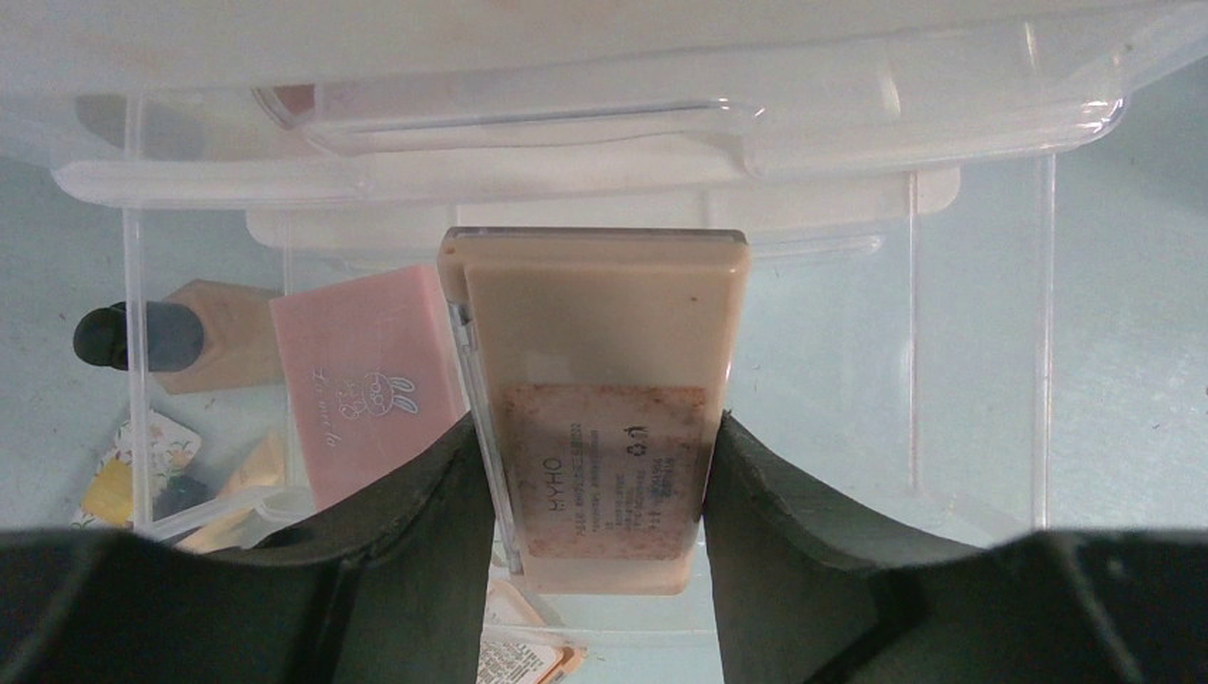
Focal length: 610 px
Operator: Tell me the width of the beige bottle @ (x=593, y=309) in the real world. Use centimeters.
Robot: Around 4.5 centimeters.
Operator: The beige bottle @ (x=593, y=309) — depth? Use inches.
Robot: Around 3.8 inches.
